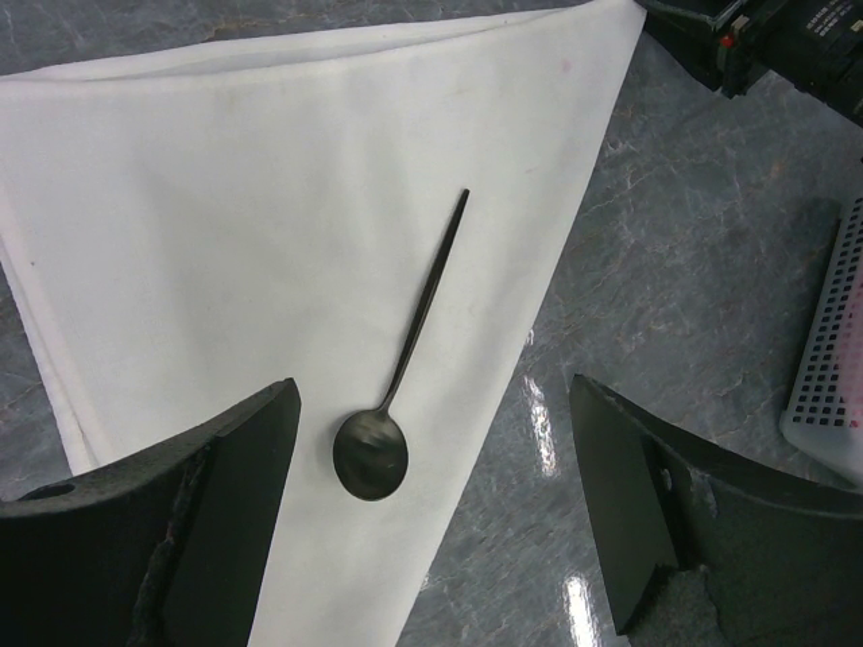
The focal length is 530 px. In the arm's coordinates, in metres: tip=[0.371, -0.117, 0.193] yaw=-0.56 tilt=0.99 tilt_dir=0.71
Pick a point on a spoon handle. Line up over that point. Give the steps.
Spoon handle: pixel (436, 272)
Spot straight below the gripper: (309, 369)
Gap right in the picture ≈ 0.081 m
Gap up in the picture ≈ 0.061 m
Picture right, in the arm's axes = (cos(yaw), sin(yaw)) = (cos(-0.56), sin(-0.56)) = (0.847, -0.531)
Picture up, in the arm's axes = (-sin(yaw), cos(yaw)) = (0.531, 0.847)
Move = gap right * picture right + gap up * picture up = 0.081 * (0.847, -0.531) + 0.061 * (0.531, 0.847) = (0.101, 0.009) m
Goal = tip + move = (0.371, -0.117) + (0.101, 0.009) = (0.472, -0.108) m
Length of the move = sqrt(0.101^2 + 0.009^2) = 0.101 m
Lined up to begin with (within 0.02 m)? 0.101 >= 0.02, so no
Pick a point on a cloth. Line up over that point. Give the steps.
Cloth: pixel (225, 212)
Spot straight below the gripper: (309, 369)
Gap right in the picture ≈ -0.048 m
Gap up in the picture ≈ 0.088 m
Picture right, in the arm's axes = (cos(yaw), sin(yaw)) = (cos(-0.56), sin(-0.56)) = (0.847, -0.531)
Picture up, in the arm's axes = (-sin(yaw), cos(yaw)) = (0.531, 0.847)
Move = gap right * picture right + gap up * picture up = -0.048 * (0.847, -0.531) + 0.088 * (0.531, 0.847) = (0.006, 0.100) m
Goal = tip + move = (0.371, -0.117) + (0.006, 0.100) = (0.377, -0.017) m
Length of the move = sqrt(0.006^2 + 0.100^2) = 0.100 m
Lined up to begin with (within 0.02 m)? 0.100 >= 0.02, so no
